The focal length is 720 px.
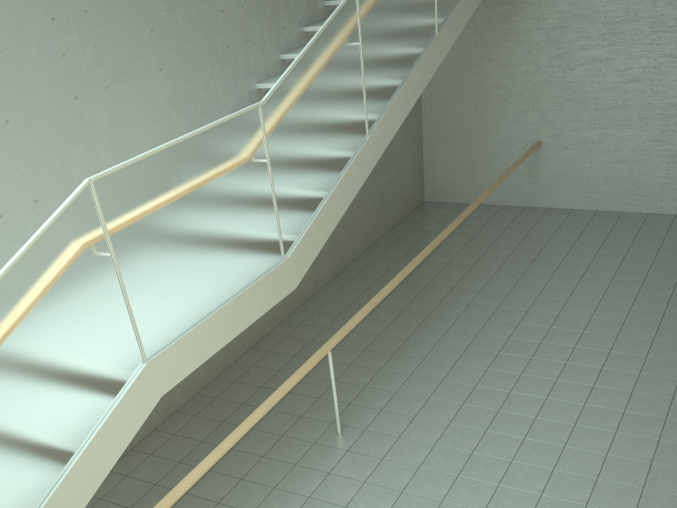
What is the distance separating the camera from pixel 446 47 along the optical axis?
7.53 meters

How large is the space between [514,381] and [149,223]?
380 cm

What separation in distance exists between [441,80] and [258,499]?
710 cm

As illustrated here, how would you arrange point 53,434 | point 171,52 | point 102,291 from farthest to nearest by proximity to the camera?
point 171,52
point 102,291
point 53,434

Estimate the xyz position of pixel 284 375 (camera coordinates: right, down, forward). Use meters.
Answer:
(-0.54, 1.16, 7.11)

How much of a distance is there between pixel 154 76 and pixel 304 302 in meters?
3.14

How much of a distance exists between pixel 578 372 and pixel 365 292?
114 inches

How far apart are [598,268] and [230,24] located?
183 inches

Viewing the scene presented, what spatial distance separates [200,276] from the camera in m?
4.52

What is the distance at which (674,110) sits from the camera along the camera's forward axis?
9572mm

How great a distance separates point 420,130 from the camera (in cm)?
1112

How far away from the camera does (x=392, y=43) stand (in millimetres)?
6562

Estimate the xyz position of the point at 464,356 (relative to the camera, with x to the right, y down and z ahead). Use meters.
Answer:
(1.23, 0.97, 7.09)

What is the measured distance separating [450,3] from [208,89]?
2358 mm

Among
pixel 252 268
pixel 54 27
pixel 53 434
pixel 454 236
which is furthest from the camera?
pixel 454 236

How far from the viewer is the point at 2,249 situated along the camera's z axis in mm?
5098

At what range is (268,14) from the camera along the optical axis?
7.73 metres

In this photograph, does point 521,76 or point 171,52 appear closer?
point 171,52

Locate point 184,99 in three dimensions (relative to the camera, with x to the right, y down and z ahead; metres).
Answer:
(-1.29, -1.22, 6.71)

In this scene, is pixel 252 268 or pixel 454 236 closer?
pixel 252 268

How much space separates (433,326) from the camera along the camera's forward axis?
25.4 ft

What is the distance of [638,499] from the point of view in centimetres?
491

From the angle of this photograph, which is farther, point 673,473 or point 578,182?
point 578,182
